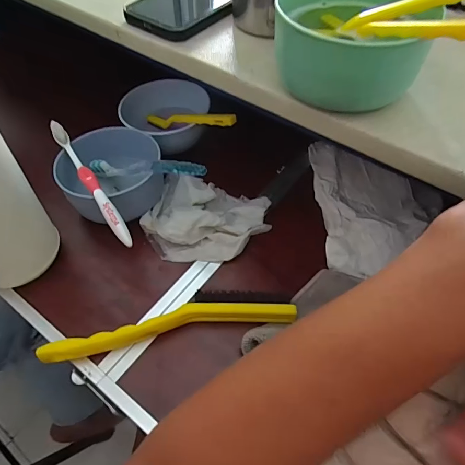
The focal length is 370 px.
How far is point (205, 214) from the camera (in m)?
0.379
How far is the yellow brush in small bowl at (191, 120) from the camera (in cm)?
44.4
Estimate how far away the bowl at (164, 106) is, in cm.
47.4
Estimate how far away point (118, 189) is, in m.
0.374
